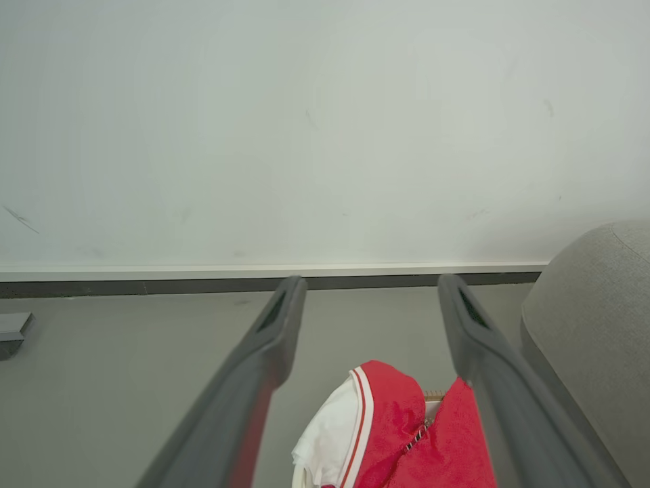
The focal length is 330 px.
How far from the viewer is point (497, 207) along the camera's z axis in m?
0.690

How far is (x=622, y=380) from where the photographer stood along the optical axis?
0.379 m

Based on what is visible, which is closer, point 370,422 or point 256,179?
point 370,422

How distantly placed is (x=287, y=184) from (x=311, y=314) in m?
0.278

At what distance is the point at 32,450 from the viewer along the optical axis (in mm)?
474

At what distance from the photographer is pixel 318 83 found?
1.712 ft

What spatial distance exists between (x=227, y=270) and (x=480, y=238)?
1.848 feet

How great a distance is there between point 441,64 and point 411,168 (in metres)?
0.177

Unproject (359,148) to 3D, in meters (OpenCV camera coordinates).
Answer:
(0.061, -0.169, 0.586)

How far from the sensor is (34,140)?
533 millimetres

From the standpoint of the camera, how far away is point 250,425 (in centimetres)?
6.7

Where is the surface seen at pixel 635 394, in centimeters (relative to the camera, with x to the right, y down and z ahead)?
(39.6, 19.2, 36.1)

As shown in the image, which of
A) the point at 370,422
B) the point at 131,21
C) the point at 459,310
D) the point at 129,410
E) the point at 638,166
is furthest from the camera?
the point at 638,166

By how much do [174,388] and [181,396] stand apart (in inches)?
0.80

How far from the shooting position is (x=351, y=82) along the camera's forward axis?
0.524 metres

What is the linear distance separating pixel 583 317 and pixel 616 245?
0.381ft

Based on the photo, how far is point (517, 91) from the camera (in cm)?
54.8

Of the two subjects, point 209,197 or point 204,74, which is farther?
point 209,197

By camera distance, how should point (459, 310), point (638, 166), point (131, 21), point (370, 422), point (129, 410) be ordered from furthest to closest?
1. point (638, 166)
2. point (129, 410)
3. point (131, 21)
4. point (370, 422)
5. point (459, 310)

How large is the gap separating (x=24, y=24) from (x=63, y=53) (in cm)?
4.9

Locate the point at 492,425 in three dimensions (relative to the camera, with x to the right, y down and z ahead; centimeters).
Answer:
(3.5, 3.8, 6.3)

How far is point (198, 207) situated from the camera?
62.4cm

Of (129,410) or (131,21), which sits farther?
(129,410)
